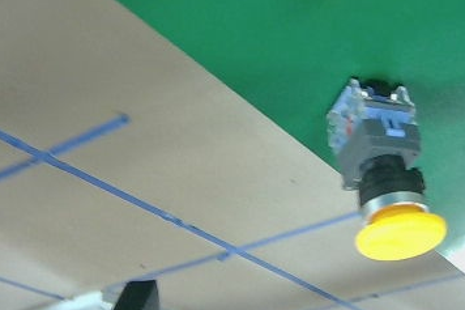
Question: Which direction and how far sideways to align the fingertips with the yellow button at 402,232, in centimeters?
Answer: 3.5 cm to the right

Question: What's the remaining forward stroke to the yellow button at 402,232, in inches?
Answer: 3.9 in

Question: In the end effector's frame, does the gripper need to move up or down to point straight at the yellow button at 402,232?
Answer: down

